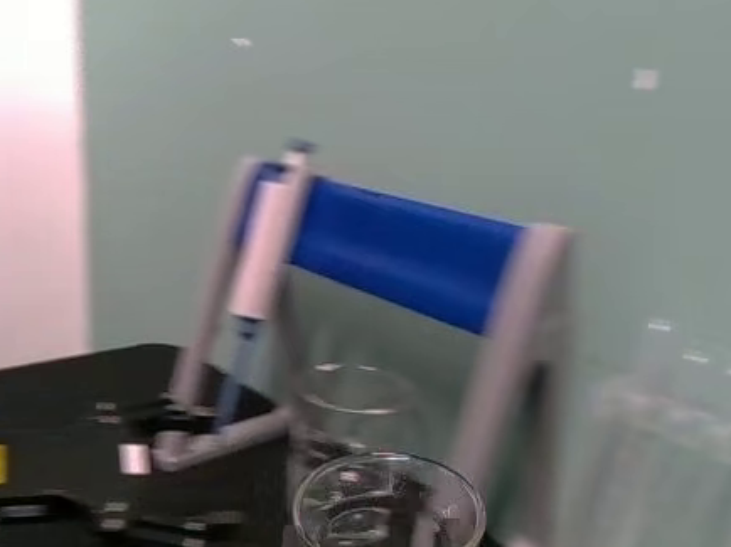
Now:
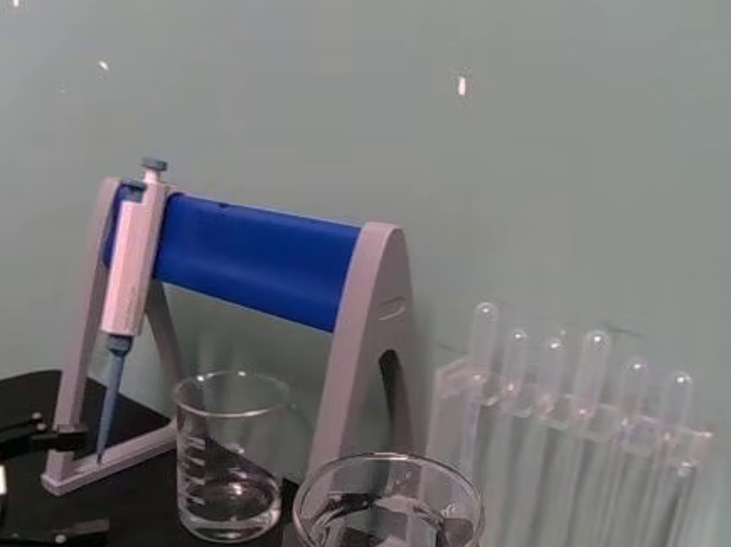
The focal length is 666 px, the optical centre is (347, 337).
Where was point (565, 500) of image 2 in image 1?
[718, 542]
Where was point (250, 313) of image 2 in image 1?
[374, 306]
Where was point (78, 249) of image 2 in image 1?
[199, 227]
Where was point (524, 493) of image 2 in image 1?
[670, 528]
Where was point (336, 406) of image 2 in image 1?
[482, 416]
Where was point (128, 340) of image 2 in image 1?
[258, 325]
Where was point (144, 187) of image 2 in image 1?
[288, 168]
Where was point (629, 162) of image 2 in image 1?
out of view
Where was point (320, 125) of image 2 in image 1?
[474, 114]
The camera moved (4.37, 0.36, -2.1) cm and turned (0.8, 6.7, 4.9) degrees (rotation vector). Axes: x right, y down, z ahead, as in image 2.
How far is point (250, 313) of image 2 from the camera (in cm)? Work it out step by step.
Same point in image 1: (374, 306)
Lens distortion: small
With the camera's turn undone = (374, 306) rotated by (-0.8, -6.7, -4.9) degrees = (294, 316)
Parallax in x = 294 - 250 = 44 px
Pixels from centre = 294 - 347 = -53 px
Depth = (focal length · move right - pixels from centre · move ahead) / parallax = (666 · 4.37 - (-53) · (-2.1)) / 44 = (2910.42 - 111.3) / 44 = 2799.12 / 44 = 63.6 cm
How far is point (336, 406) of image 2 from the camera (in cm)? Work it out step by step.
Same point in image 1: (482, 416)
Lens distortion: small
With the camera's turn undone = (482, 416) rotated by (-0.8, -6.7, -4.9) degrees = (409, 416)
Parallax in x = 409 - 336 = 73 px
Pixels from centre = 409 - 347 = 62 px
Depth = (focal length · move right - pixels from centre · move ahead) / parallax = (666 · 4.37 - 62 · (-2.1)) / 73 = (2910.42 - (-130.2)) / 73 = 3040.62 / 73 = 41.7 cm
